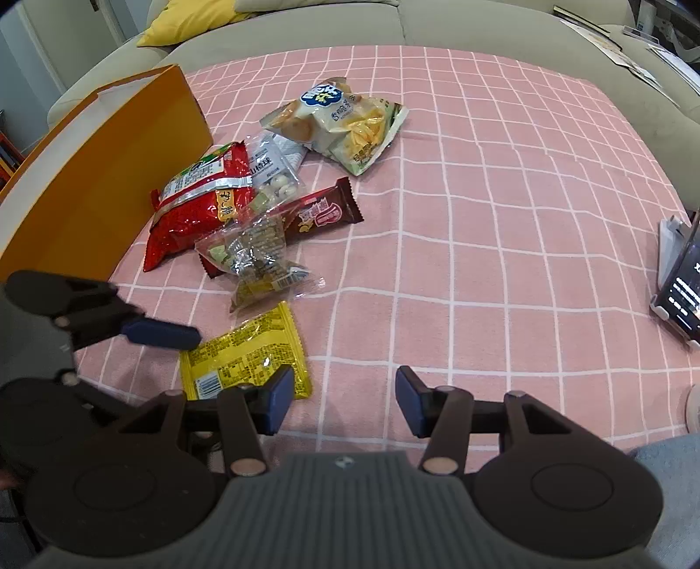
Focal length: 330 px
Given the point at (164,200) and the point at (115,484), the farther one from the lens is the point at (164,200).
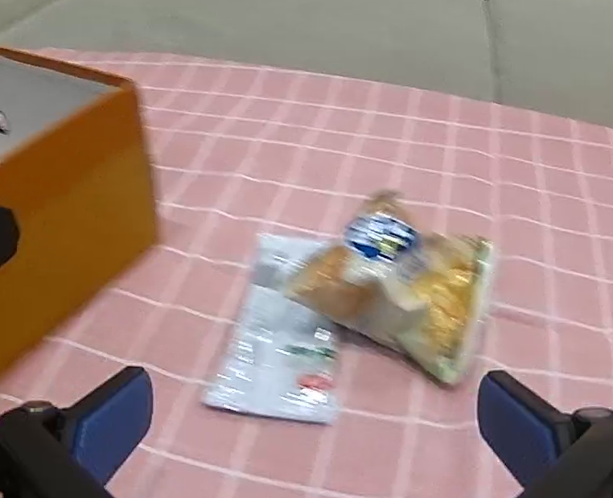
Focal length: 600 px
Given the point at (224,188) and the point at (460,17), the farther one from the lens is the point at (460,17).
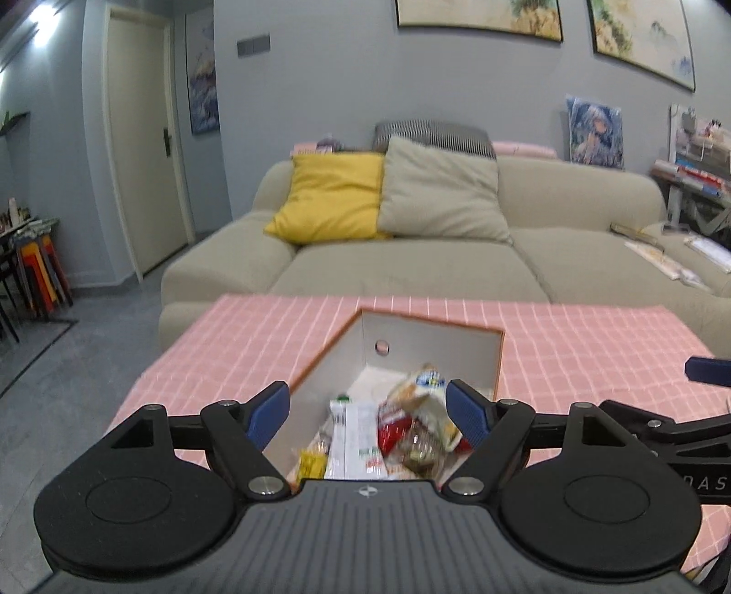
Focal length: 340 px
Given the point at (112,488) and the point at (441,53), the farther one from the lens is the point at (441,53).
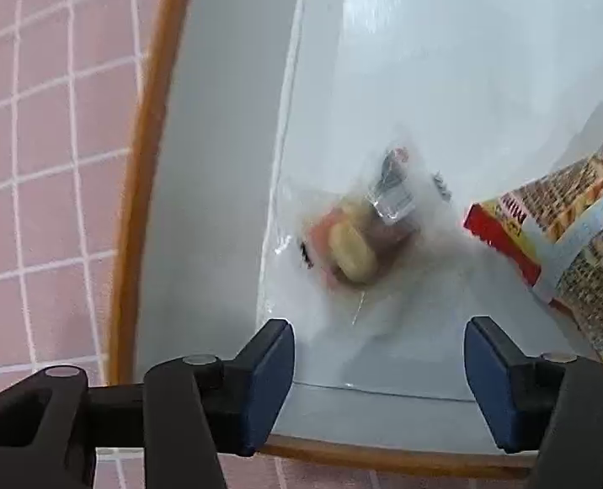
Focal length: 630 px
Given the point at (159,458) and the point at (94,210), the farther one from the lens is the point at (94,210).
